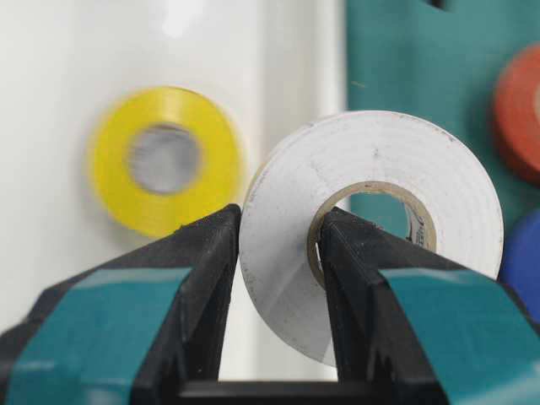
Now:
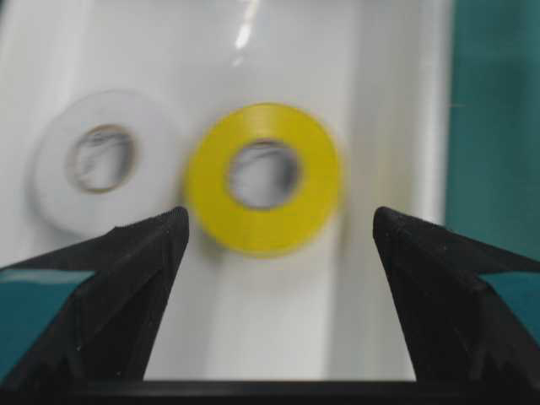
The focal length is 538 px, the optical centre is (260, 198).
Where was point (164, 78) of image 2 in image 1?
[67, 62]
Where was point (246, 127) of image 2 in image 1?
[145, 113]
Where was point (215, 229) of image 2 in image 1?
[115, 214]
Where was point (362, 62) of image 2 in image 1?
[262, 44]
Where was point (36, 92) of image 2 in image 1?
out of view
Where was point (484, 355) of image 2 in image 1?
on the gripper
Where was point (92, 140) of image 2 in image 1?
out of view
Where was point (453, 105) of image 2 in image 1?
[349, 86]
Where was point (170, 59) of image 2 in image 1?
[73, 43]
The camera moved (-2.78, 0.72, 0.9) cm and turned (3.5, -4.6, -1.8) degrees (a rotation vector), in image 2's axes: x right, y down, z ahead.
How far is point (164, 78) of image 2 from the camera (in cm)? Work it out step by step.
Same point in image 1: (67, 62)
Lens distortion: small
Without the rotation = (67, 62) rotated by (-3.5, 4.6, 1.8) degrees = (120, 94)
Disparity in x = 120 − 164 = -44 px
Pixels from centre = 120 − 260 = -140 px
Depth = (focal length × move right − pixels from centre × move ahead) ÷ disparity = (538 × (-2.78) − (-140) × 0.9) ÷ (-44) = (-1495.64 − (-126)) ÷ (-44) = -1369.64 ÷ (-44) = 31.1 cm
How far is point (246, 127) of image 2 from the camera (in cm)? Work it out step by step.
Same point in image 1: (145, 113)
Lens distortion: small
Without the rotation = (145, 113) rotated by (-3.5, 4.6, 1.8) degrees = (192, 145)
Disparity in x = 192 − 246 = -54 px
Pixels from centre = 192 − 260 = -68 px
Depth = (focal length × move right − pixels from centre × move ahead) ÷ disparity = (538 × (-2.78) − (-68) × 0.9) ÷ (-54) = (-1495.64 − (-61.2)) ÷ (-54) = -1434.44 ÷ (-54) = 26.6 cm
